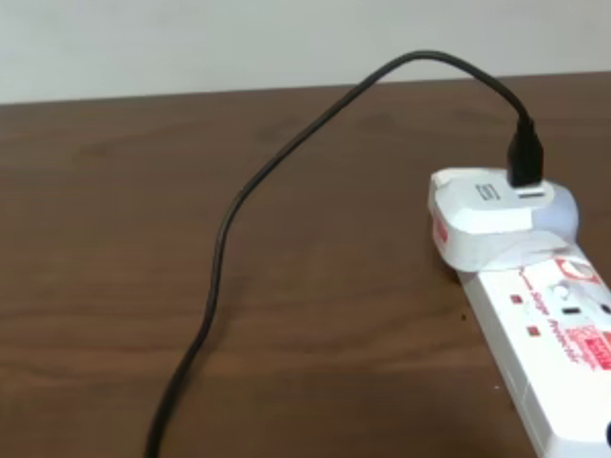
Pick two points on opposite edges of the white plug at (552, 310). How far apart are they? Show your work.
Actual size: about 6.3 cm
Edge pixels: (487, 342), (603, 286)
Apparent size = sqrt((603 - 487)^2 + (342 - 286)^2) = 129 px
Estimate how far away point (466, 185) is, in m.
0.339
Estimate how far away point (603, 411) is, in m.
0.256
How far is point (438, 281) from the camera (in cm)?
36.9
